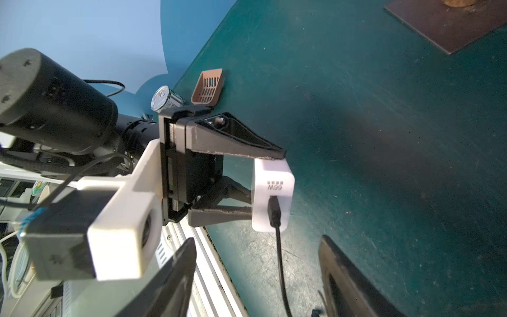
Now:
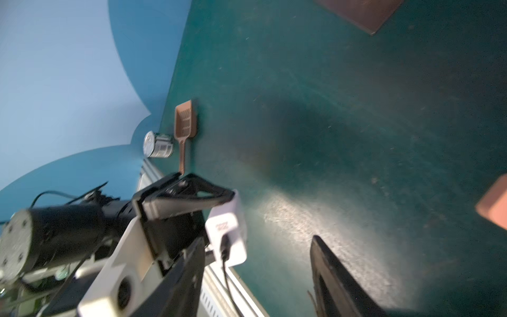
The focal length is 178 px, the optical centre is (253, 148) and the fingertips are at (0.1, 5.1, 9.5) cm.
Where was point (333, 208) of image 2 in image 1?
[365, 214]
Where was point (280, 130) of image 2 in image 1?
[319, 122]
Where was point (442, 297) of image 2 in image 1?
out of view
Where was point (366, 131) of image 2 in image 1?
[423, 144]
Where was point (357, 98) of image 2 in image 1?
[419, 109]
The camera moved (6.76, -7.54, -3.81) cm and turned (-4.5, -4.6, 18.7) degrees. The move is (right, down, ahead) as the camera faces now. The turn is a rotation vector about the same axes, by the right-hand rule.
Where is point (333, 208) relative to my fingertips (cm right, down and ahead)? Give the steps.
In image 1: (365, 214)
Lens distortion: small
With the camera's turn undone = (365, 214) rotated by (4.5, 4.6, -18.7) degrees = (398, 159)
Disparity in x = 398 - 333 = 65 px
Pixels from centre = 398 - 253 = 145 px
Depth = (focal length * move right - pixels from centre * move ahead) / disparity = (178 * 6.76 - 145 * (-3.81)) / 65 = (1203.28 - (-552.45)) / 65 = 1755.73 / 65 = 27.0 cm
Right of the camera ≈ 12.0 cm
Down from the camera ≈ 8.5 cm
Offset = (right, down, depth) - fingertips = (12.0, 8.5, 27.0) - (0.1, 5.1, 9.5) = (11.9, 3.4, 17.5) cm
Between the fingers? no
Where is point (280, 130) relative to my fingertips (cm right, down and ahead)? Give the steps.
In image 1: (319, 122)
Lens distortion: small
With the camera's turn undone = (319, 122) rotated by (4.5, 4.6, -18.7) degrees = (322, 83)
Disparity in y = 83 - 130 = -47 px
Pixels from centre = 83 - 148 = -65 px
Depth = (focal length * move down - pixels from centre * move ahead) / disparity = (178 * (-7.54) - (-65) * (-3.81)) / (-47) = (-1342.12 - 247.65) / (-47) = -1589.77 / (-47) = 33.8 cm
Right of the camera ≈ 5.2 cm
Down from the camera ≈ -3.1 cm
Offset = (right, down, depth) - fingertips = (5.2, -3.1, 33.8) - (0.1, 5.1, 9.5) = (5.1, -8.2, 24.3) cm
Between the fingers? no
